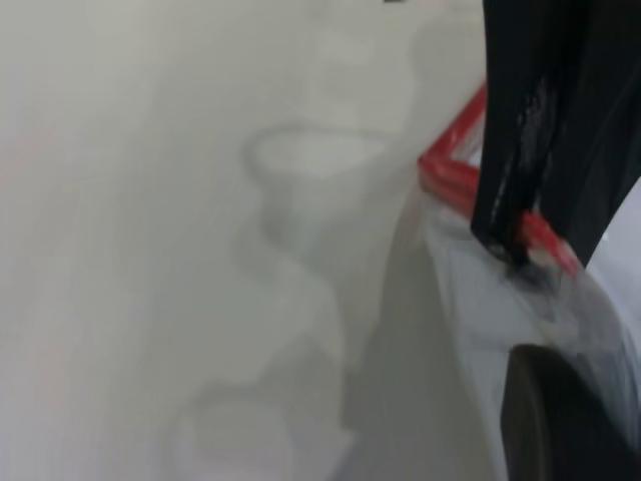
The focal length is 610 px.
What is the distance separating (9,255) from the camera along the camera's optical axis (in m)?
0.271

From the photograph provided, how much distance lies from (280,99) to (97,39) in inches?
4.38

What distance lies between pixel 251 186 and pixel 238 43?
0.105 meters

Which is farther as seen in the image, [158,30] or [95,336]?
[158,30]

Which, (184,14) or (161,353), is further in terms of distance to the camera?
(184,14)

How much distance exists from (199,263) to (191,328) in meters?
0.033

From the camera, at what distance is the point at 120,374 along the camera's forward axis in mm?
245

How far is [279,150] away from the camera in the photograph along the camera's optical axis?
317 mm

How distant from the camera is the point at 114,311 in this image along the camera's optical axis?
0.261 m

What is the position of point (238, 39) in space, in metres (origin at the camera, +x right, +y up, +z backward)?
(-0.052, 0.122, -0.360)

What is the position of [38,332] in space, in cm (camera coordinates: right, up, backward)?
(-11.7, -3.4, -25.1)

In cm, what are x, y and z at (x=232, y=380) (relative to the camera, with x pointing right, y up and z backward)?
(-3.8, -5.3, -24.7)

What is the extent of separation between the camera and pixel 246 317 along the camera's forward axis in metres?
0.264

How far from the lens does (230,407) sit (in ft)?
0.790

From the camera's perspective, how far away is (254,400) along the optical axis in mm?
243

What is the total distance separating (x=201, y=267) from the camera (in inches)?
10.90

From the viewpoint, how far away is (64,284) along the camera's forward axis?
0.266 m

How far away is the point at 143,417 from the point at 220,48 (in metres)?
0.215

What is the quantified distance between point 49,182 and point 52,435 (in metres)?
0.123

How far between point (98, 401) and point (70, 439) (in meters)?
0.016
